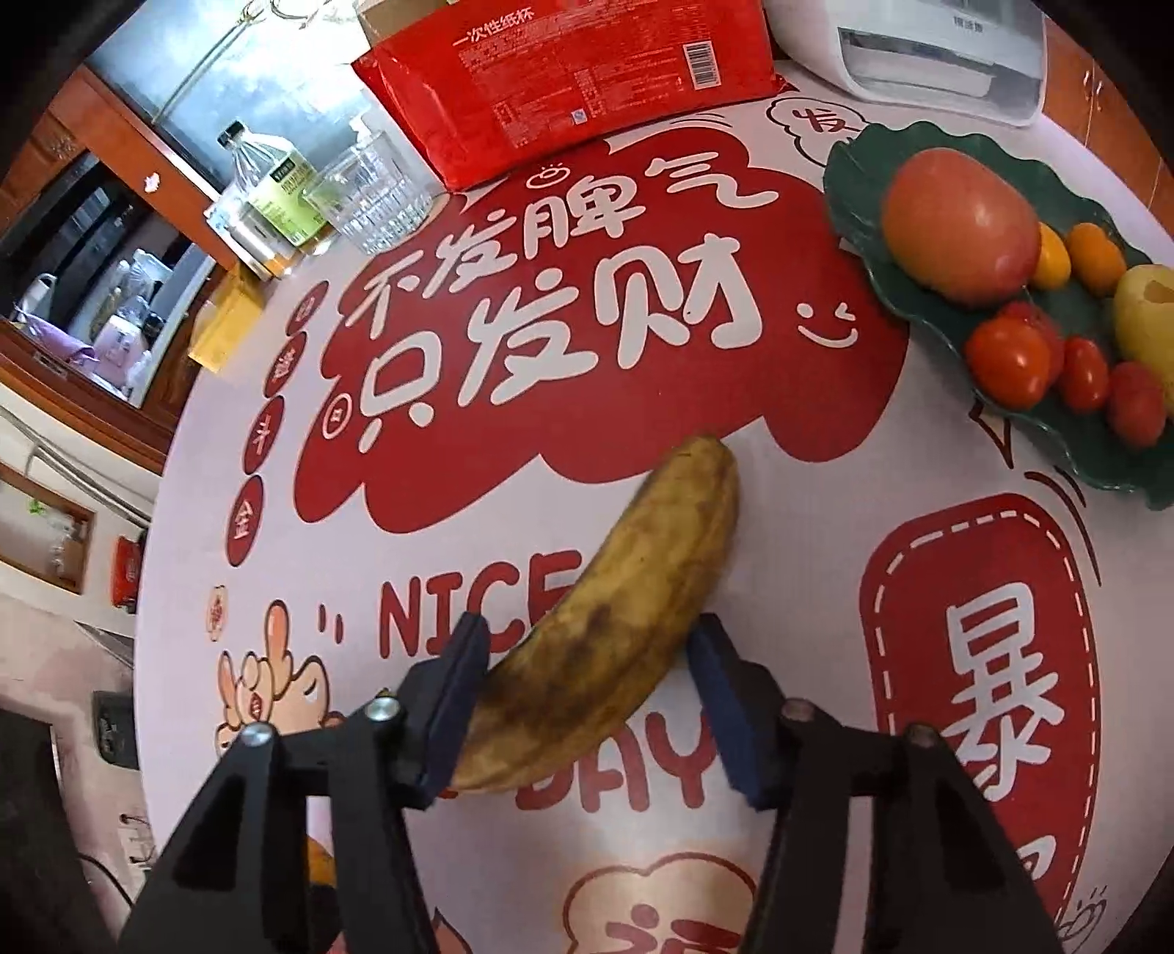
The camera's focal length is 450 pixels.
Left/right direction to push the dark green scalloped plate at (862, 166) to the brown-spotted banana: left.
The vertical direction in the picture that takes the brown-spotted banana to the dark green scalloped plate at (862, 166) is up.
